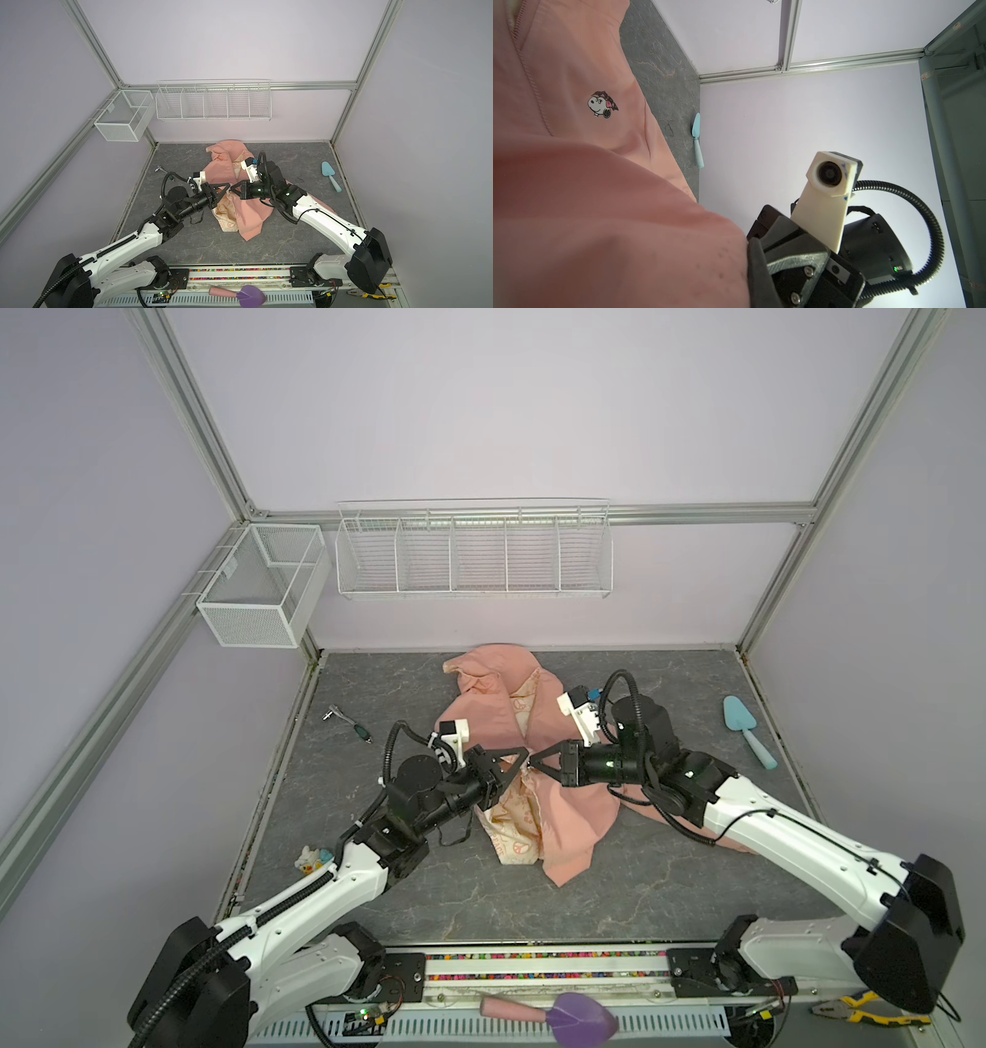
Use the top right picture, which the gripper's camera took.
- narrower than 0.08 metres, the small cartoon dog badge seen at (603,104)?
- Yes.
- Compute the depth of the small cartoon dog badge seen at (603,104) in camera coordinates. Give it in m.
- 0.266 metres.
